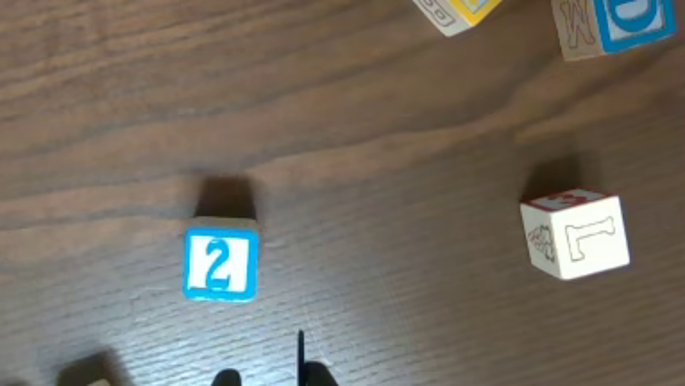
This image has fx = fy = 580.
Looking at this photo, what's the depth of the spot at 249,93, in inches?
10.1 in
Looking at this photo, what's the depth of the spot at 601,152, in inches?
11.3 in
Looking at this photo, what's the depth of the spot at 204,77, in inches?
9.9 in
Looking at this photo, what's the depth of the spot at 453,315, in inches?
11.2 in
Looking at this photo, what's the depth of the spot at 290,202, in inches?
10.4 in
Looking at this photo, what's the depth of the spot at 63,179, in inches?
9.7 in
